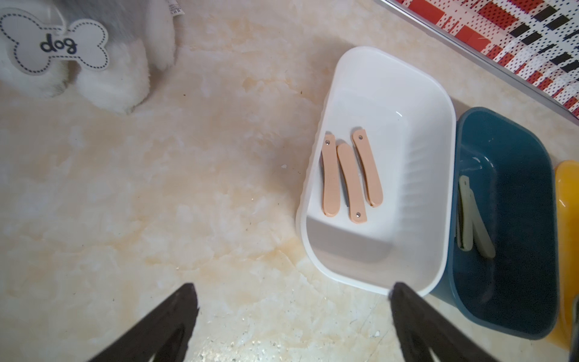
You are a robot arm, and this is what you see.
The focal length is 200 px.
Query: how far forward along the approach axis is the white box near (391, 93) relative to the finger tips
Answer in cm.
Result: Roughly 24.0 cm
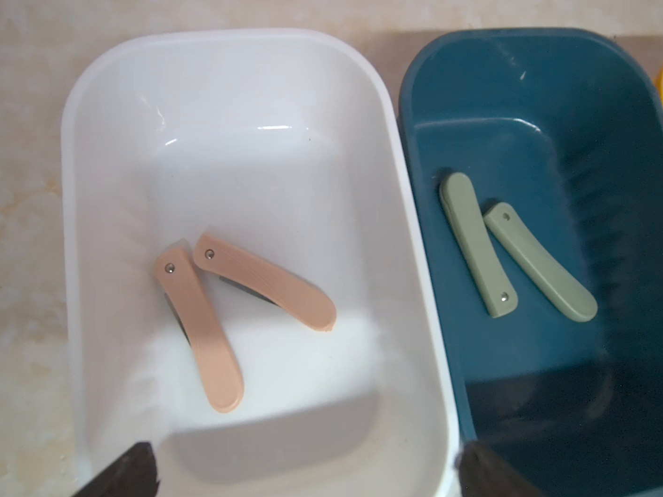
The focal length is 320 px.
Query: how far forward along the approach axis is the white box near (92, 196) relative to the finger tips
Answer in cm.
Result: Roughly 9.9 cm
